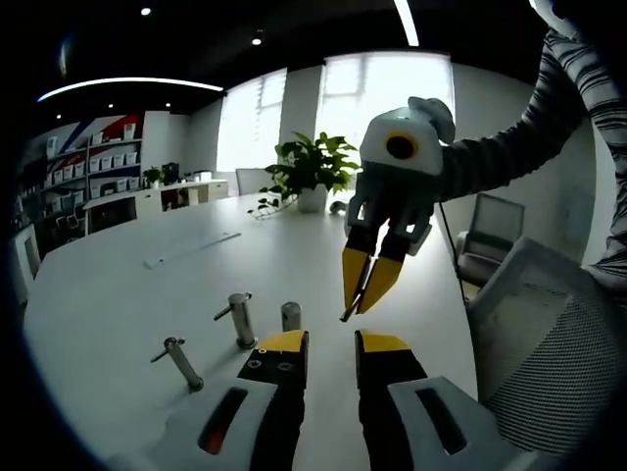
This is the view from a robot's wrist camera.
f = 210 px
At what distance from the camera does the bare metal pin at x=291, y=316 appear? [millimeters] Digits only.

182

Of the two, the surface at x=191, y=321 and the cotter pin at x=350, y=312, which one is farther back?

surface at x=191, y=321

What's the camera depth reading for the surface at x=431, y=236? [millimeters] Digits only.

700

